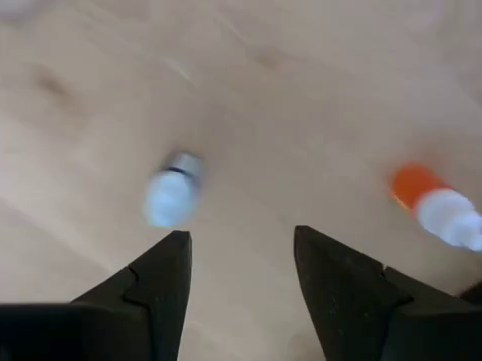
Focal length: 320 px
Prompt: is the white cap seen at <448, 216> more right than the gripper fingers
Return JSON.
Response: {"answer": true}

Prompt: What's the camera's distance to the white cap seen at <448, 216>? I need it in millimetres. Return JSON.
Response: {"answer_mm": 126}

